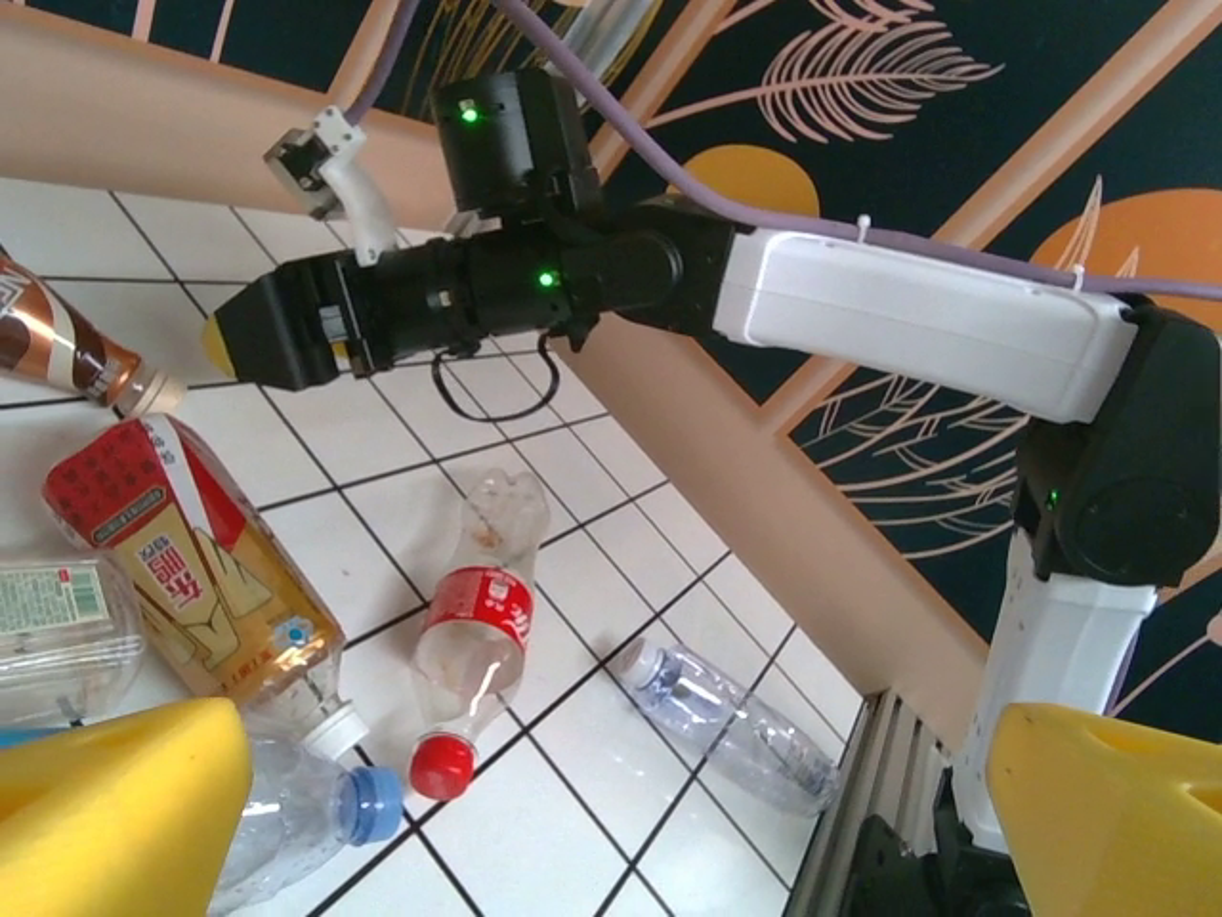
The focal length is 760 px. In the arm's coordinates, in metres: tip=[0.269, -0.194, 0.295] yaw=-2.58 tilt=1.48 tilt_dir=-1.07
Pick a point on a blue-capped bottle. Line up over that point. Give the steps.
Blue-capped bottle: at (316, 822)
Where the gripper would land: below the picture
Gap right in the picture ≈ 0.030 m
Gap up in the picture ≈ 0.125 m
Picture right, in the arm's axes = (cos(yaw), sin(yaw)) = (cos(-2.58), sin(-2.58)) = (-0.846, -0.533)
Picture up, in the arm's axes = (-sin(yaw), cos(yaw)) = (0.533, -0.846)
Move = gap right · picture right + gap up · picture up = 0.030 · (-0.846, -0.533) + 0.125 · (0.533, -0.846) = (0.041, -0.122) m
Target = tip + move = (0.269, -0.194) + (0.041, -0.122) = (0.310, -0.316) m
Distance to move = √(0.041² + (-0.122)²) = 0.129 m
Lined up to begin with (within 0.02 m)? 0.129 ≥ 0.02, so no
